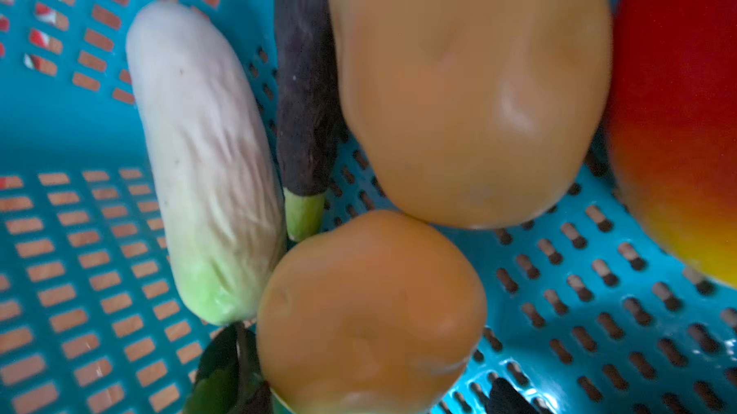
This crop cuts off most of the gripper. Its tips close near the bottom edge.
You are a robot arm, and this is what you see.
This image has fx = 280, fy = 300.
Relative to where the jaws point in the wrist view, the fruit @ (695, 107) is 8.4 centimetres up.
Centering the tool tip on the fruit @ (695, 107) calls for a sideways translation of 6.0 centimetres to the right.
